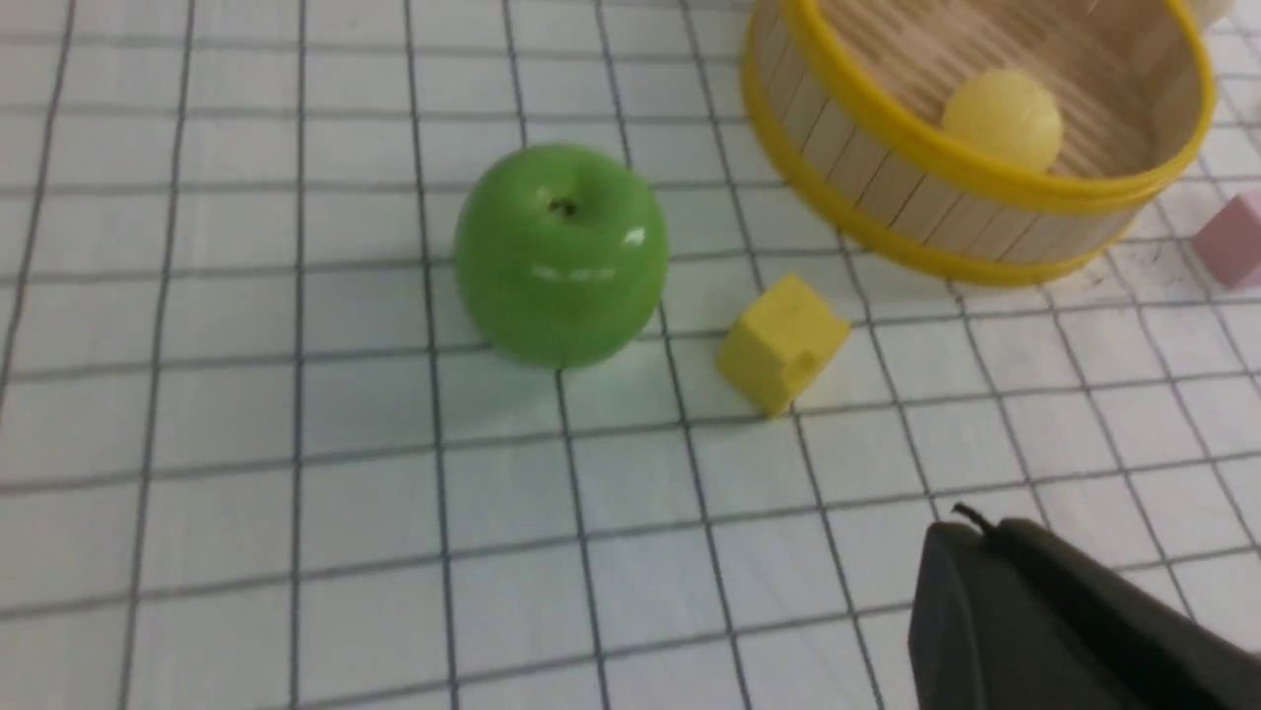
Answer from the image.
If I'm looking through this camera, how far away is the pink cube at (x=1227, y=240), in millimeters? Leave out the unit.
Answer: 455
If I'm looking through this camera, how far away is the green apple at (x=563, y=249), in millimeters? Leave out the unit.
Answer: 297
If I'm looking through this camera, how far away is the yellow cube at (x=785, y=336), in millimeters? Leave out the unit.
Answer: 337
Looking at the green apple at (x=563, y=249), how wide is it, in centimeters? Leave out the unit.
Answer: 7.5
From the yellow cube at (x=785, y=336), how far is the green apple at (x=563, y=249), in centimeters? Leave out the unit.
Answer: 9.5
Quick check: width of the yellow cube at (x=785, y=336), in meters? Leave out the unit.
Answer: 0.048
